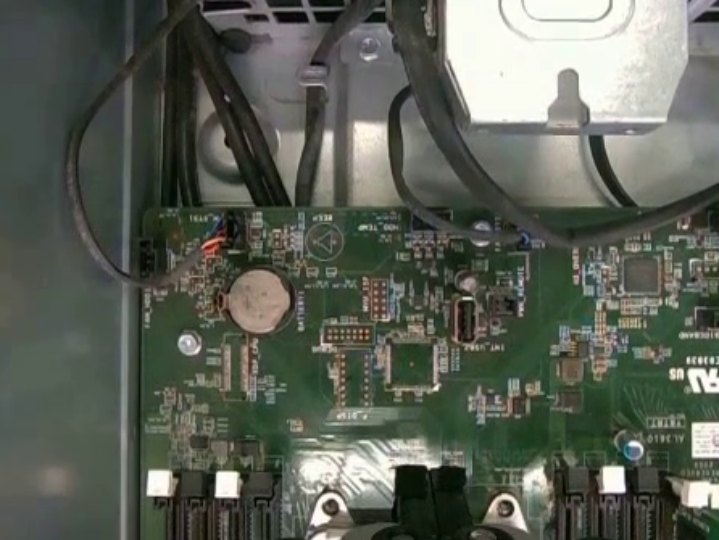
Could you estimate how far the spot at (326, 389) is from the camera?
1. 20.9 cm
2. 40.2 cm
=> 1.
Distance of the spot at (174, 7) from the lens?
1. 46.7 cm
2. 19.6 cm
3. 72.0 cm
4. 30.3 cm
=> 2.
Is it the spot at (652, 44) or the spot at (621, 224) that's farther from the camera?
1. the spot at (621, 224)
2. the spot at (652, 44)
=> 1.
Say the depth of the spot at (368, 476).
1. 7.9 cm
2. 12.8 cm
3. 4.9 cm
4. 20.8 cm
=> 4.
What's the distance from my viewpoint to the spot at (490, 252)?
1. 9.6 cm
2. 20.5 cm
3. 93.6 cm
4. 43.8 cm
=> 2.
